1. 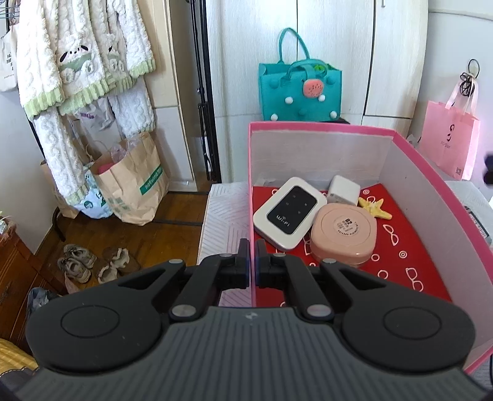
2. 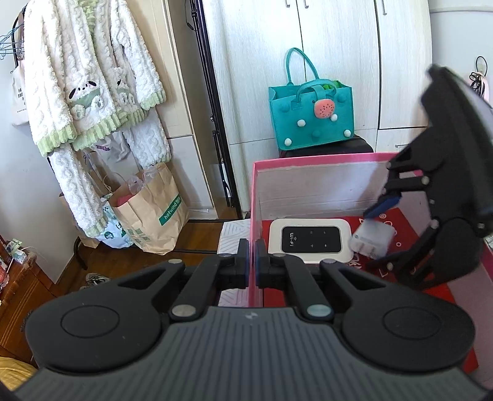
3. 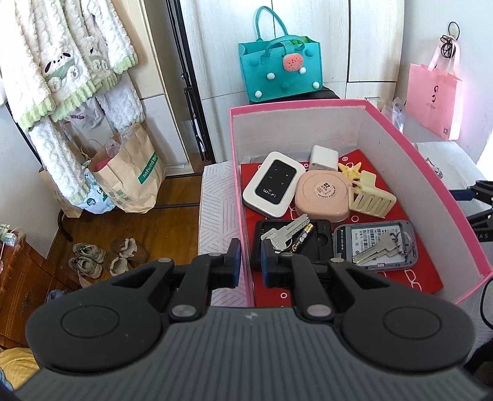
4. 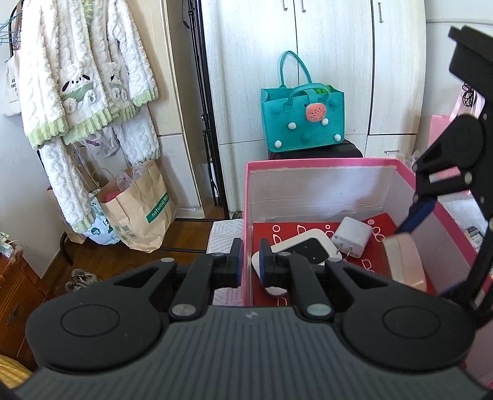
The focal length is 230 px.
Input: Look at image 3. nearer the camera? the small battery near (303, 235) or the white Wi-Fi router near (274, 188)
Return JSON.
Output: {"answer": "small battery"}
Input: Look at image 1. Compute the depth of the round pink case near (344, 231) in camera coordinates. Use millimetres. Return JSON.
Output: {"answer_mm": 226}
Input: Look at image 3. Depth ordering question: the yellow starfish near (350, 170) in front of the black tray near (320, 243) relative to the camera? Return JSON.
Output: {"answer": false}
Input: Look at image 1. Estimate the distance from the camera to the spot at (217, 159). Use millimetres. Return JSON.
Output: {"answer_mm": 1099}
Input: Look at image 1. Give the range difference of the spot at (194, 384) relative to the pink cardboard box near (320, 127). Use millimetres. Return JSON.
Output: {"answer_mm": -231}
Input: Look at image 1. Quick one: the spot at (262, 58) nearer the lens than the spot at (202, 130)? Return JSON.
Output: {"answer": true}
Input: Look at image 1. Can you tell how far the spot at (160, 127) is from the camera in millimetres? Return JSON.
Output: {"answer_mm": 1055}
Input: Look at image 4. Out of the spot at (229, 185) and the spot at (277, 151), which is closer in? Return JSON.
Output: {"answer": "spot at (277, 151)"}
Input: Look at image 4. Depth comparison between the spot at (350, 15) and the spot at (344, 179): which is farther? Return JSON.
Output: {"answer": "spot at (350, 15)"}
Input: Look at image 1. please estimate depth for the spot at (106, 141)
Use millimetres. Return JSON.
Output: {"answer_mm": 1039}
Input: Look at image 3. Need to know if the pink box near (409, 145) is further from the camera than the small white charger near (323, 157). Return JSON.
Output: {"answer": false}
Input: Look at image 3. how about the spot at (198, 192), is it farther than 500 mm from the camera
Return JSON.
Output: {"answer": true}
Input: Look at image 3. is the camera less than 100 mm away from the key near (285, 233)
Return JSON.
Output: {"answer": false}
